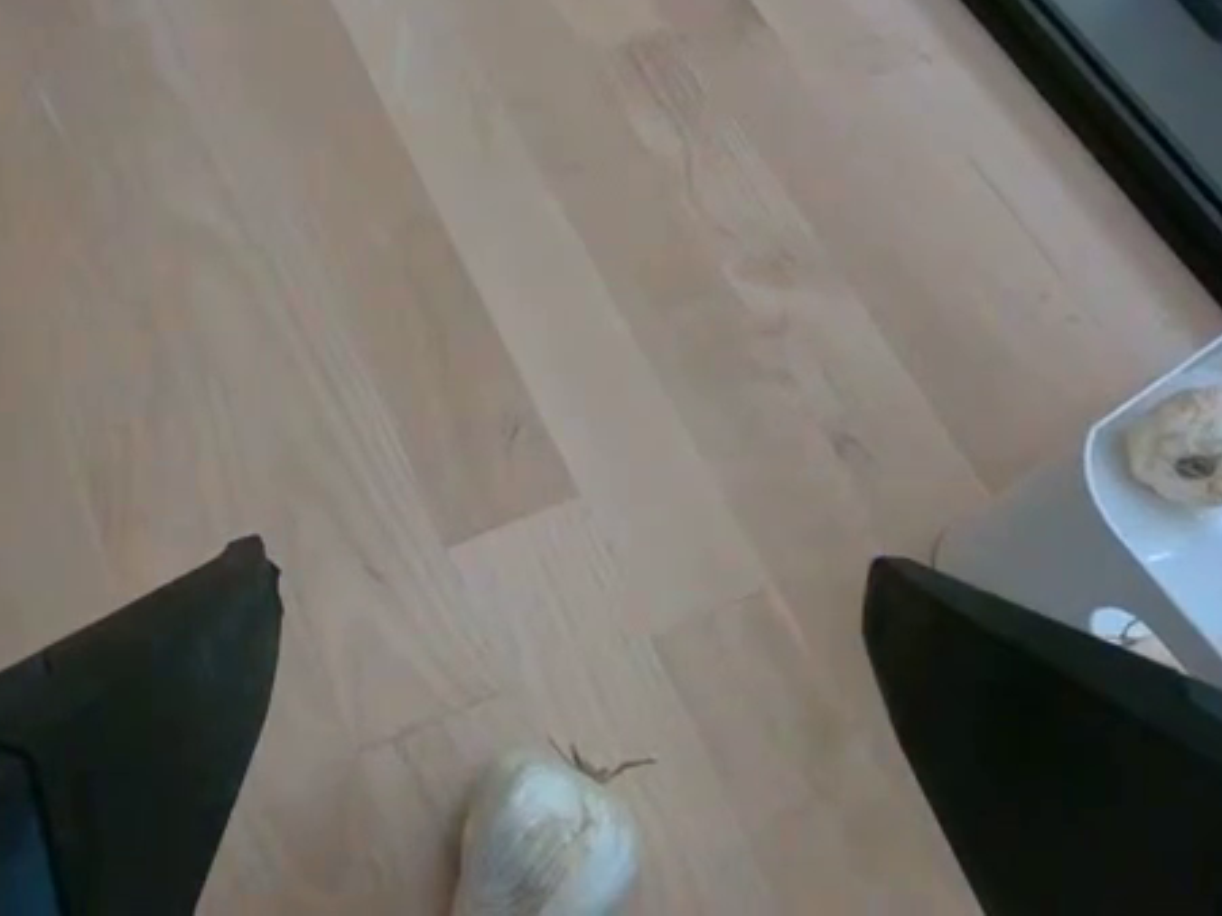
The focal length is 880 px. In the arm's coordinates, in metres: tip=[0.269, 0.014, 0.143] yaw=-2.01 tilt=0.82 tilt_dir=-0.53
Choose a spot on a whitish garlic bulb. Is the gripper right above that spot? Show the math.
Whitish garlic bulb: at (1207, 440)
Going straight down, the gripper lands at: (492, 744)
Offset right in the image ~ 0.232 m
Offset up in the image ~ 0.092 m
Image right, in the arm's axes = (cos(yaw), sin(yaw)) = (cos(-2.01), sin(-2.01)) = (-0.425, -0.905)
Image up, in the arm's axes = (-sin(yaw), cos(yaw)) = (0.905, -0.425)
Move = offset right * image right + offset up * image up = 0.232 * (-0.425, -0.905) + 0.092 * (0.905, -0.425) = (-0.015, -0.249) m
Goal = tip + move = (0.269, 0.014) + (-0.015, -0.249) = (0.254, -0.235) m
Length of the move = sqrt((-0.015)**2 + (-0.249)**2) = 0.249 m
Lined up (within 0.02 m)? 0.249 >= 0.02, so no
